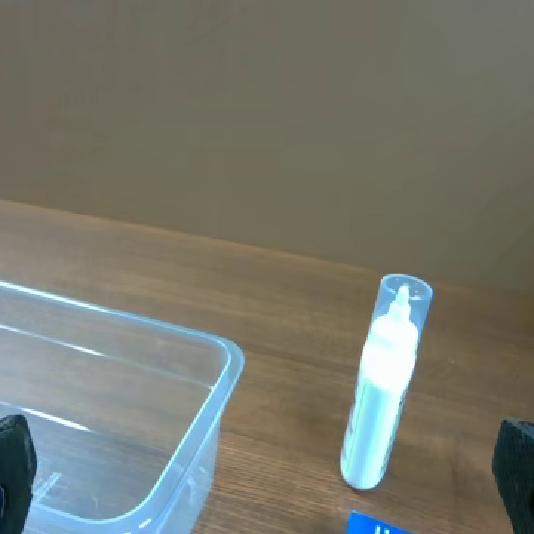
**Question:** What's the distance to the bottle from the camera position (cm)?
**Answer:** roughly 26.9cm

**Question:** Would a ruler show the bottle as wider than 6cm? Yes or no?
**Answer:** no

